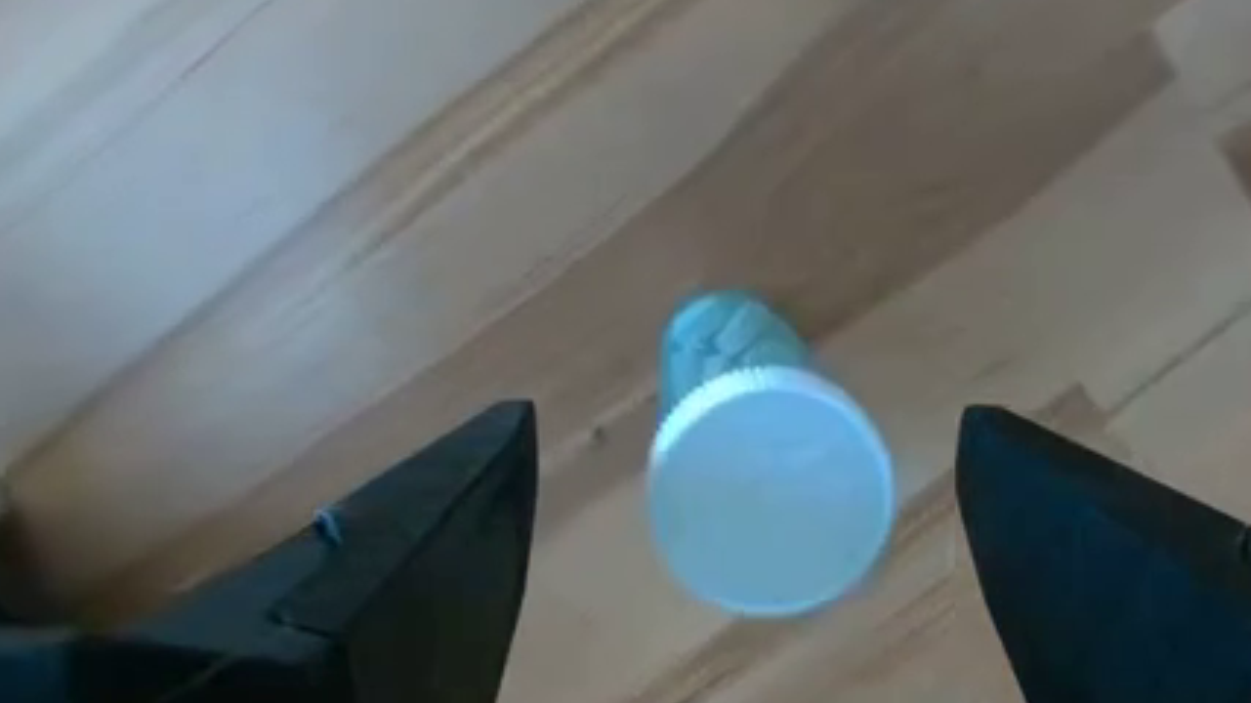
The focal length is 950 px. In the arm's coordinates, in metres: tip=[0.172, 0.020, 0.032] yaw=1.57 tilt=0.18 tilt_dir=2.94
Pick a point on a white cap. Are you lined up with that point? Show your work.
White cap: at (760, 481)
Spot straight below the gripper: (767, 452)
Offset right in the image ≈ -0.003 m
Offset up in the image ≈ 0.001 m
Image right, in the arm's axes = (cos(yaw), sin(yaw)) = (cos(1.57), sin(1.57)) = (0.001, 1.000)
Image up, in the arm's axes = (-sin(yaw), cos(yaw)) = (-1.000, 0.001)
Move = offset right * image right + offset up * image up = -0.003 * (0.001, 1.000) + 0.001 * (-1.000, 0.001) = (-0.001, -0.003) m
Target = tip + move = (0.172, 0.020) + (-0.001, -0.003) = (0.171, 0.017) m
Length of the move = sqrt((-0.001)^2 + (-0.003)^2) = 0.003 m
Lined up (within 0.02 m)? 0.003 < 0.02, so yes
